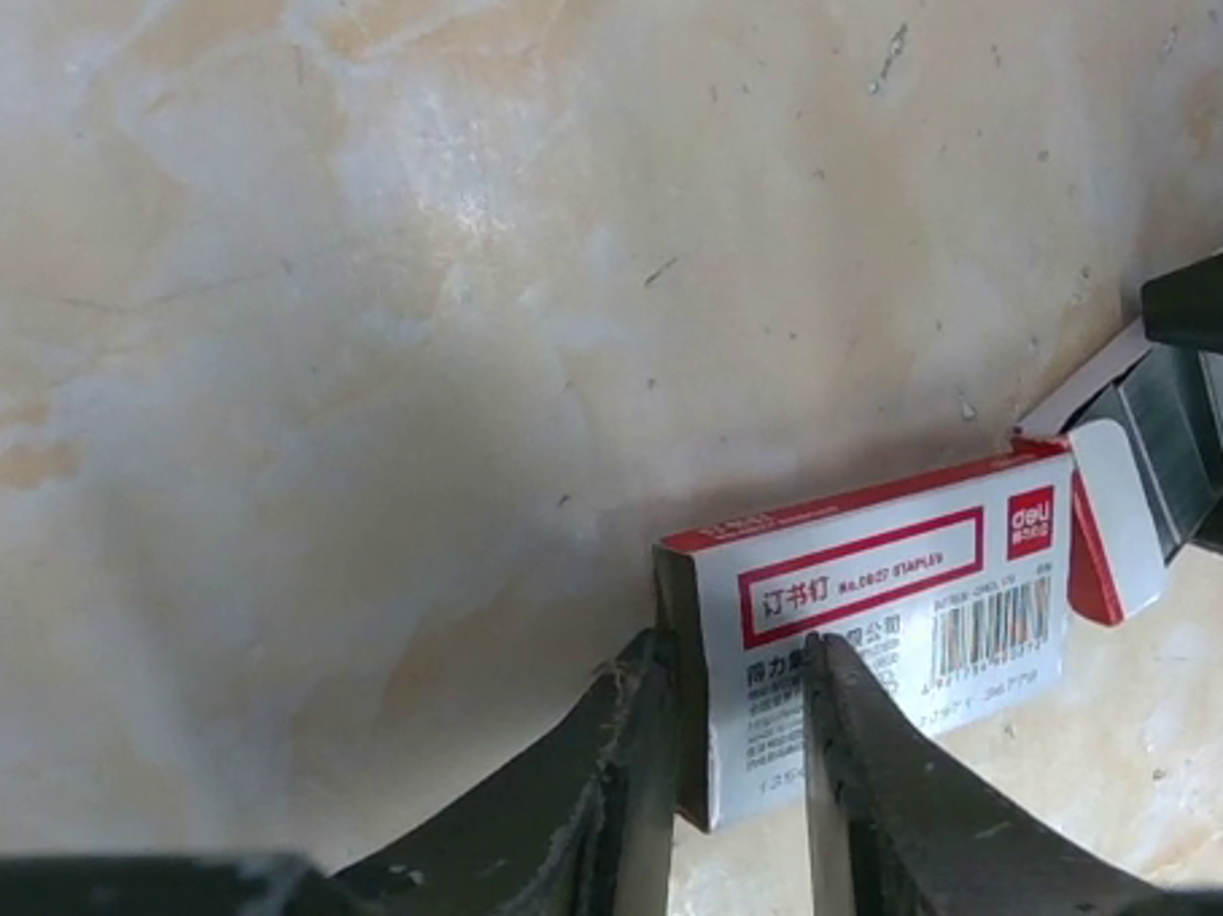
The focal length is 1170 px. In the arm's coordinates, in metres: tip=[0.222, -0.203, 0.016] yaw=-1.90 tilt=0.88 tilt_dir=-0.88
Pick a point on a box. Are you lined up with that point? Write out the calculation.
Box: pixel (911, 564)
Where the gripper would land, going straight down: (735, 662)
Error right in the picture ~ 0.027 m
Error up in the picture ~ 0.011 m
Picture right, in the arm's axes = (cos(yaw), sin(yaw)) = (cos(-1.90), sin(-1.90)) = (-0.323, -0.946)
Picture up, in the arm's axes = (-sin(yaw), cos(yaw)) = (0.946, -0.323)
Move = error right * picture right + error up * picture up = 0.027 * (-0.323, -0.946) + 0.011 * (0.946, -0.323) = (0.002, -0.029) m
Goal = tip + move = (0.222, -0.203) + (0.002, -0.029) = (0.224, -0.232) m
Length of the move = sqrt(0.002**2 + (-0.029)**2) = 0.029 m
Lined up (within 0.02 m)? 0.029 >= 0.02, so no
